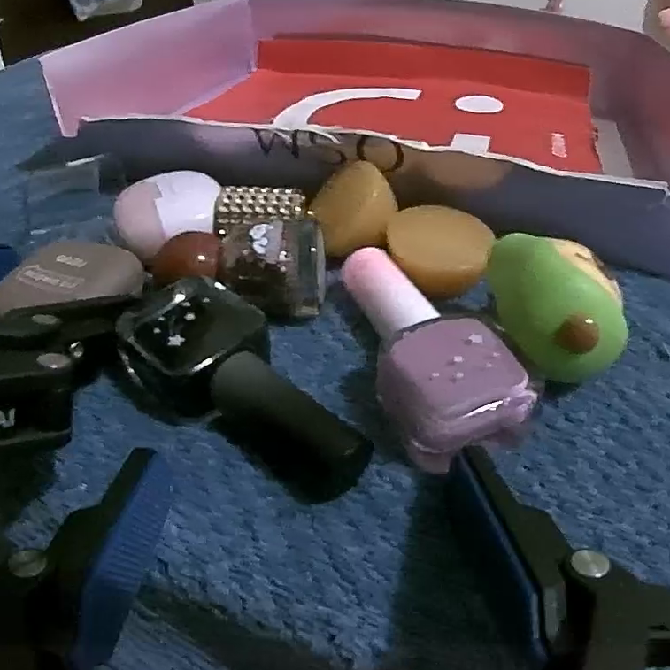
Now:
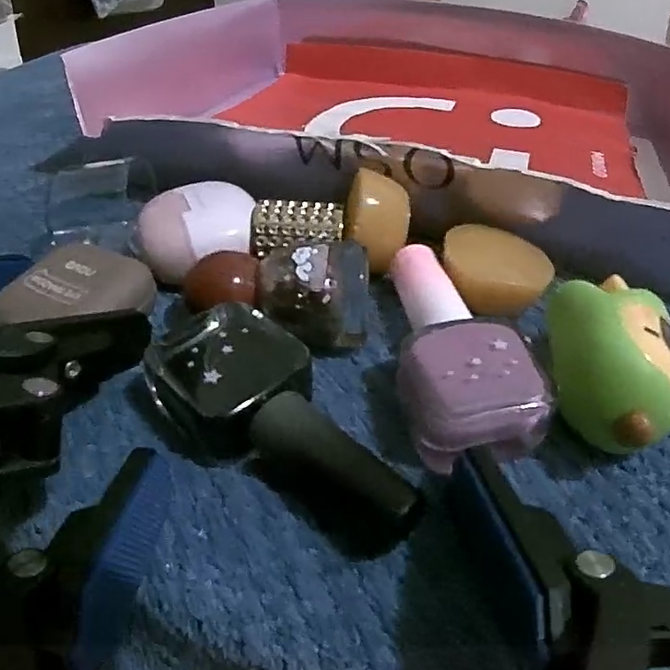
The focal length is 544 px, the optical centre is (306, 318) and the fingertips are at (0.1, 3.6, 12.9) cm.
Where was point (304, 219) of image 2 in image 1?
[263, 199]
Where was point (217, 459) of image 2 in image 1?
[183, 418]
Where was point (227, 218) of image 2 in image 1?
[195, 203]
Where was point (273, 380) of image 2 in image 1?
[231, 341]
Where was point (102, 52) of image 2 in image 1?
[80, 54]
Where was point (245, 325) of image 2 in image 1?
[207, 295]
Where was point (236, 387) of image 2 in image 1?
[197, 349]
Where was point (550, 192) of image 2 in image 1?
[508, 173]
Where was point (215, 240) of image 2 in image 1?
[184, 223]
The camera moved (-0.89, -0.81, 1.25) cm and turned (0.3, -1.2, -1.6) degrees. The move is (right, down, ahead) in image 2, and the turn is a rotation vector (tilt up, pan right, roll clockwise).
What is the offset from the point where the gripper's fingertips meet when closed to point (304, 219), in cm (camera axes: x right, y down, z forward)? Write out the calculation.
Match in image 1: (263, 199)
Lens distortion: small
With the camera's turn undone = (263, 199) rotated by (-0.3, 1.2, 1.6) degrees = (278, 201)
Disparity in x = 278 - 304 = -26 px
Pixels from centre = 278 - 306 = -28 px
Depth = (focal length * move right - pixels from centre * move ahead) / disparity = (544 * (-0.89) - (-28) * 1.25) / (-26) = (-484.16 - (-35)) / (-26) = -449.16 / (-26) = 17.3 cm
Right of the camera = (x - centre x) * depth / focal length = (304 - 306) * 17.3 / 544 = -0.1 cm
Down from the camera = (y - centre y) * depth / focal length = (219 - 318) * 17.3 / 544 = -3.1 cm
Offset = (right, down, depth) - fingertips = (-0.1, -3.1, 17.3) - (0.1, 3.6, 12.9) = (-0.2, -6.7, 4.4) cm
Would closing now pinch that exact spot? no
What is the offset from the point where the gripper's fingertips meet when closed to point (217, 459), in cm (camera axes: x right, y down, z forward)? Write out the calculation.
Match in image 1: (183, 418)
Lens distortion: small
With the camera's turn undone = (183, 418) rotated by (-0.3, 1.2, 1.6) degrees = (192, 417)
Disparity in y = 417 - 459 = -42 px
Pixels from centre = 417 - 318 = 99 px
Depth = (focal length * move down - pixels from centre * move ahead) / disparity = (544 * (-0.81) - 99 * 1.25) / (-42) = (-440.64 - 123.75) / (-42) = -564.39 / (-42) = 13.4 cm
Right of the camera = (x - centre x) * depth / focal length = (217 - 306) * 13.4 / 544 = -2.2 cm
Down from the camera = (y - centre y) * depth / focal length = (459 - 318) * 13.4 / 544 = 3.5 cm
Offset = (right, down, depth) - fingertips = (-2.2, 3.5, 13.4) - (0.1, 3.6, 12.9) = (-2.3, -0.1, 0.5) cm
Would closing now pinch that exact spot? maybe
